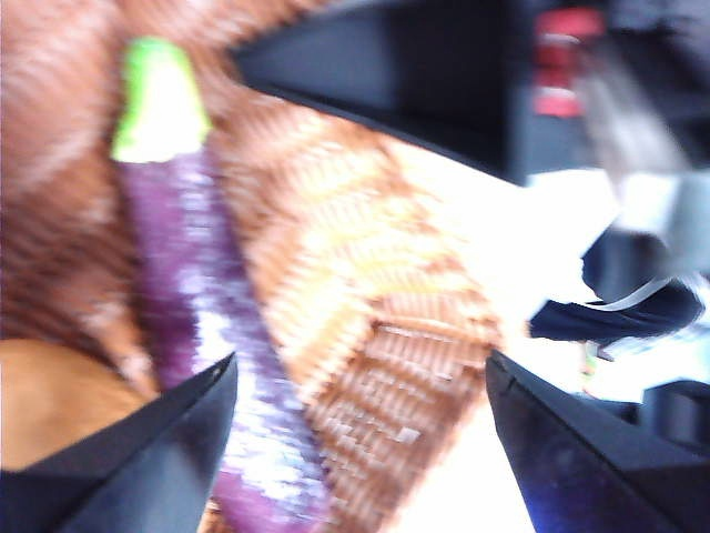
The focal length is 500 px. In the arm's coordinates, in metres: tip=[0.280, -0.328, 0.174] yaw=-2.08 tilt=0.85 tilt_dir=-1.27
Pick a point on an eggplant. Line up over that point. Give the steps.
Eggplant: pixel (262, 474)
Spot straight below the gripper: (363, 369)
Error right in the picture ~ -0.054 m
Error up in the picture ~ -0.013 m
Picture right, in the arm's axes = (cos(yaw), sin(yaw)) = (cos(-2.08), sin(-2.08)) = (-0.487, -0.873)
Picture up, in the arm's axes = (-sin(yaw), cos(yaw)) = (0.873, -0.487)
Move = error right * picture right + error up * picture up = -0.054 * (-0.487, -0.873) + (-0.013) * (0.873, -0.487) = (0.015, 0.053) m
Goal = tip + move = (0.280, -0.328) + (0.015, 0.053) = (0.295, -0.275) m
Length of the move = sqrt(0.015**2 + 0.053**2) = 0.055 m
Already lined up (within 0.02 m)? 0.055 >= 0.02, so no
